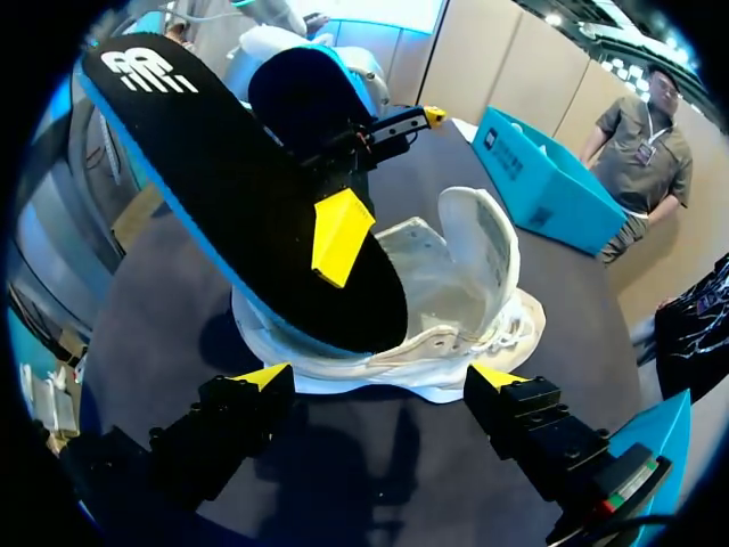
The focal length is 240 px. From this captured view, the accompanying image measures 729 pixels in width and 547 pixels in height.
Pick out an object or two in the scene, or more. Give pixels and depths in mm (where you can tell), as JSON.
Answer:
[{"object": "shoe", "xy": [468, 286]}, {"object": "insole", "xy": [228, 195], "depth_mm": 64}]

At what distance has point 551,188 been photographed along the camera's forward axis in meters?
0.306

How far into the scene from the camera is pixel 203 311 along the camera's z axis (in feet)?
0.659

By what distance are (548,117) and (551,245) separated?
2178 mm

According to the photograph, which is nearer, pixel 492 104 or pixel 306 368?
pixel 306 368

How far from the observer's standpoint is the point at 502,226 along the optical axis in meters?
0.096

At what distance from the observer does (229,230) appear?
6.5 centimetres

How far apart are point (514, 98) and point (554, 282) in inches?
81.98

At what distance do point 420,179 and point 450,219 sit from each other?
0.304 meters

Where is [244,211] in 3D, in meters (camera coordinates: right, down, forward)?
(-0.047, -0.024, 0.071)

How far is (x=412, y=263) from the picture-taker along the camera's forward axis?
16.9cm

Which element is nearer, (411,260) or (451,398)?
(411,260)

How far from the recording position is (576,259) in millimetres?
391

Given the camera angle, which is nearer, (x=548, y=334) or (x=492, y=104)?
(x=548, y=334)

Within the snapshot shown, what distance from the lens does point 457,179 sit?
43.5 cm

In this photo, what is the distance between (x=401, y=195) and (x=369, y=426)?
1.050 feet

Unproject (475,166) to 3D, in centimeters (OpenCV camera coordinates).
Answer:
(22.8, -27.2, 49.8)

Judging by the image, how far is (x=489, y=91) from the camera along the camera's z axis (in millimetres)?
1379
